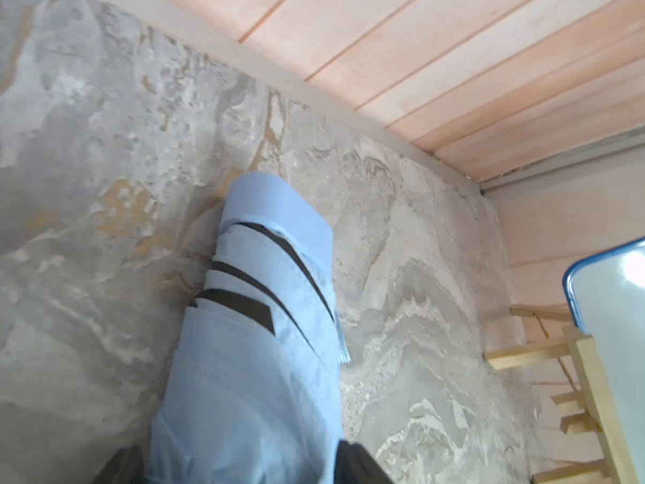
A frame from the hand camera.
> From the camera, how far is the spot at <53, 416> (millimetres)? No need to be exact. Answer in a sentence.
The z-distance from the camera to the spot at <53, 416> is 77 mm.
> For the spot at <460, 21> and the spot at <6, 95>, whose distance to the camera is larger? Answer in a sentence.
When the spot at <460, 21> and the spot at <6, 95> are compared by camera distance, the farther is the spot at <460, 21>.
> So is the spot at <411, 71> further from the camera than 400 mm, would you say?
No
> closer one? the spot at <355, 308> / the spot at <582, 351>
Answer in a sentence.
Of the spot at <355, 308> and the spot at <582, 351>, the camera is closer to the spot at <355, 308>.
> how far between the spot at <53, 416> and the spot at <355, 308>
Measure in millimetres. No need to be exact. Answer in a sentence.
The spot at <53, 416> and the spot at <355, 308> are 169 mm apart.
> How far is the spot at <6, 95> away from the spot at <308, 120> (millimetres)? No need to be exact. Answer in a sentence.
The spot at <308, 120> lies at a distance from the spot at <6, 95> of about 165 mm.
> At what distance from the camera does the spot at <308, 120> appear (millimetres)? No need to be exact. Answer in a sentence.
From where the picture was taken, the spot at <308, 120> is about 226 mm away.
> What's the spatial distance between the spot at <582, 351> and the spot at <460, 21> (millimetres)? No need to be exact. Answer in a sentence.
Between the spot at <582, 351> and the spot at <460, 21>, the distance is 306 mm.
